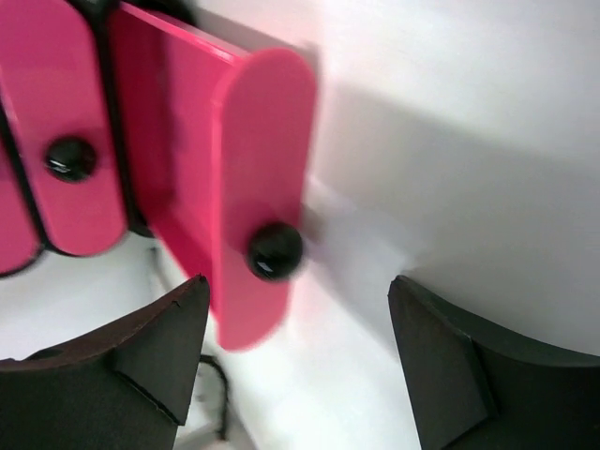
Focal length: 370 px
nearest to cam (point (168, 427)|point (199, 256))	point (168, 427)
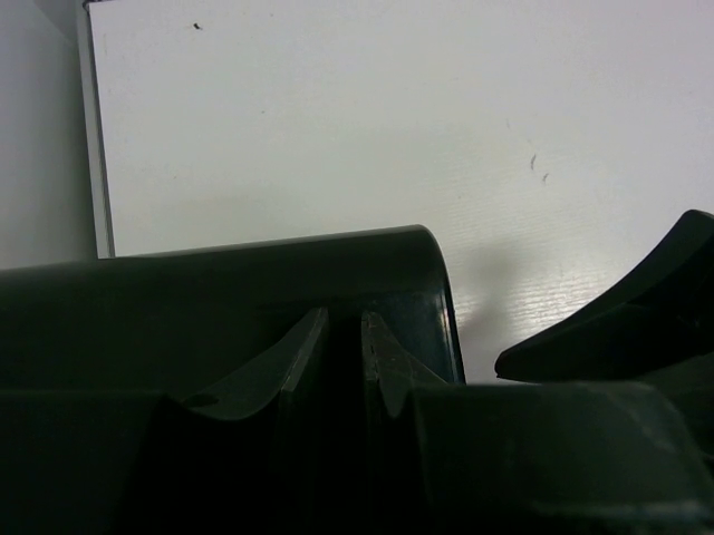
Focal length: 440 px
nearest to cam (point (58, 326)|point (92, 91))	point (58, 326)
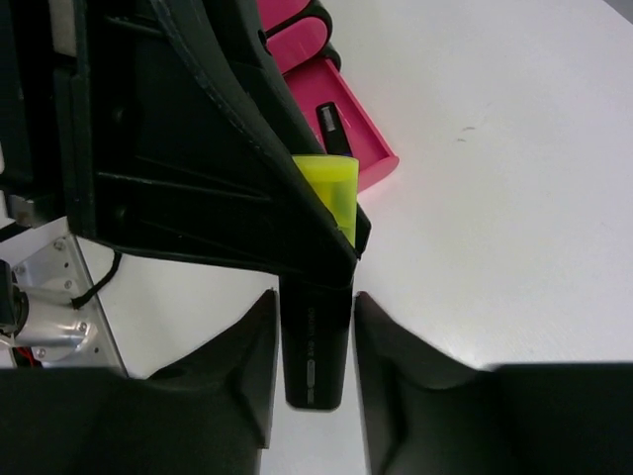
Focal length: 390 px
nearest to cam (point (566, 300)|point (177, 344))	point (566, 300)
